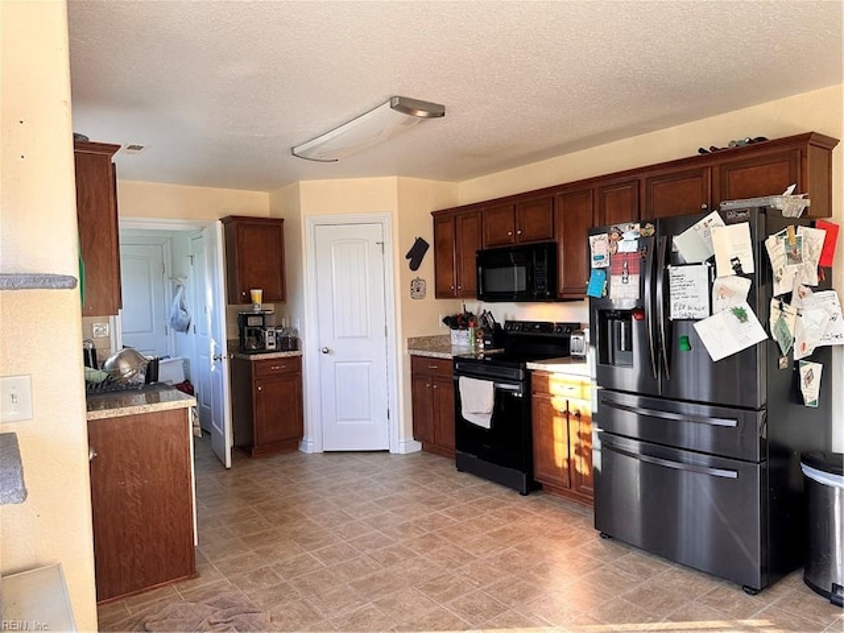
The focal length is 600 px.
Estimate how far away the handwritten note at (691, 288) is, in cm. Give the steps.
Edges: (689, 264), (689, 320)
Actual size ≈ 26.3 cm
Apparent size = 320 - 264 = 56 px
Depth = focal length × actual size / apparent size = 600 × 26.3 / 56 = 281.8 cm
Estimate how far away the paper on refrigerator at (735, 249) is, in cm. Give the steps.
Edges: (730, 224), (737, 275)
Actual size ≈ 23.2 cm
Apparent size = √((737 - 730)² + (275 - 224)²) = 51 px
Depth = focal length × actual size / apparent size = 600 × 23.2 / 51 = 272.9 cm
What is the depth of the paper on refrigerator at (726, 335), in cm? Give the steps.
Edges: (703, 344), (757, 318)
Actual size ≈ 27.4 cm
Apparent size = √((757 - 703)² + (344 - 318)²) = 60 px
Depth = focal length × actual size / apparent size = 600 × 27.4 / 60 = 274.0 cm
